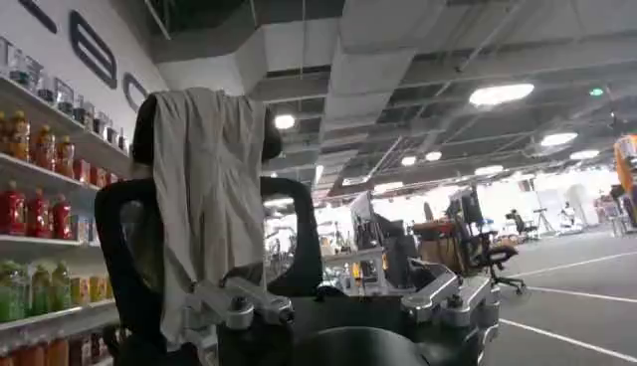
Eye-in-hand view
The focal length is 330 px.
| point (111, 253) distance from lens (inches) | 13.8 |
